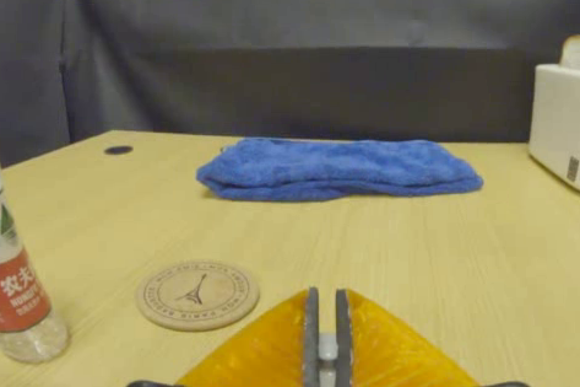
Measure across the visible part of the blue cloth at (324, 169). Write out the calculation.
Real size ≈ 34.2 cm
Edges: (200, 168), (475, 172)
Apparent size = √((475 − 200)² + (172 − 168)²) = 275 px
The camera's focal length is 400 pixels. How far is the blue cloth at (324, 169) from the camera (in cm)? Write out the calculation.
Depth = focal length × real size ÷ apparent size = 400 × 34.2 ÷ 275 = 49.7 cm
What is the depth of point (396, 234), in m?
0.37
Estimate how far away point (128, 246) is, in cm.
32.9
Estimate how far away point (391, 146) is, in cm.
60.7
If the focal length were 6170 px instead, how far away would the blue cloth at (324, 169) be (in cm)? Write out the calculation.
Depth = focal length × real size ÷ apparent size = 6170 × 34.2 ÷ 275 = 767.3 cm
